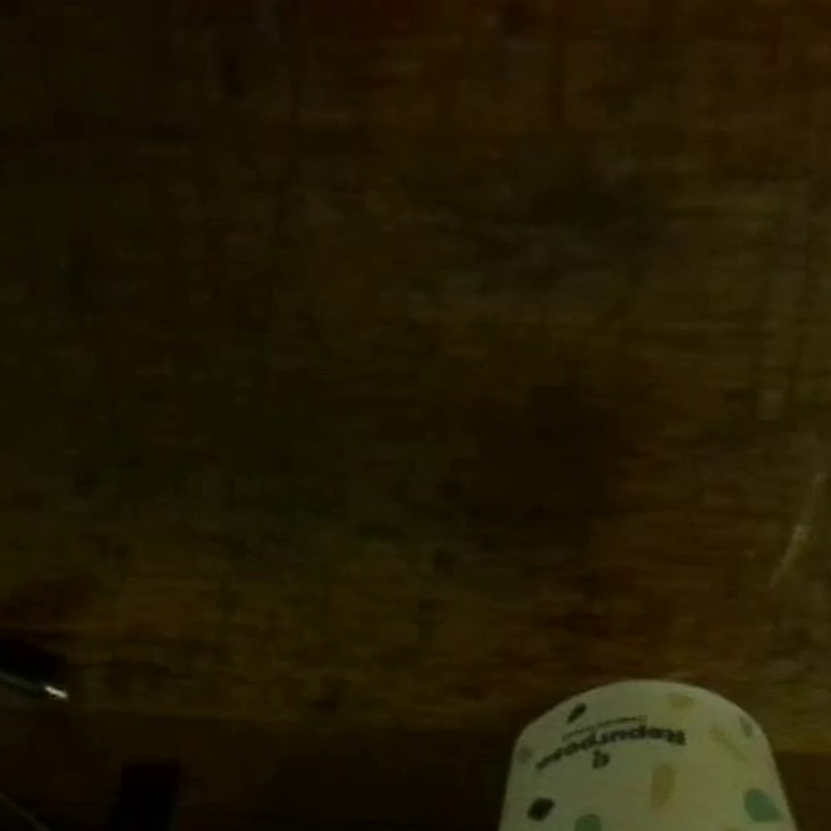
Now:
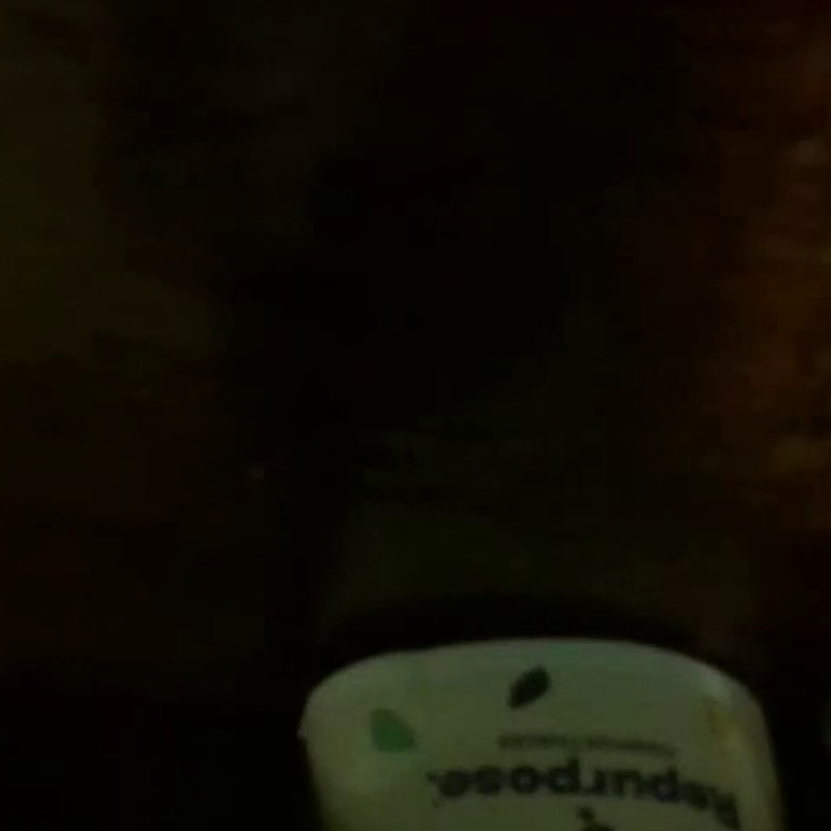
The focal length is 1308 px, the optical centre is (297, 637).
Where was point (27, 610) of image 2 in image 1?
[427, 787]
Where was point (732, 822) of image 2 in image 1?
moved
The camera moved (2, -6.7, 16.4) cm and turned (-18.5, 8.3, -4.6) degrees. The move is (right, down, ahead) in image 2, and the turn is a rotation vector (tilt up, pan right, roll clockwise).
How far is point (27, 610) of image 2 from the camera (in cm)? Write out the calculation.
Same point in image 1: (427, 787)
Lens distortion: small
Without the rotation = (427, 787) rotated by (18.5, -8.3, 4.6) degrees = (241, 362)
Shift in y = 362 - 610 = -248 px
Pixels from centre = 362 - 637 = -275 px
Depth = (focal length * move down - pixels from centre * move ahead) / shift = (1308 * (-6.7) - (-275) * 16.4) / (-248) = (-8763.6 - (-4510)) / (-248) = -4253.6 / (-248) = 17.2 cm
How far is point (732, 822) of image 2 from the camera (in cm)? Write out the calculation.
Same point in image 1: it moved, so can't triangulate
Depth ≈ 13.6 cm
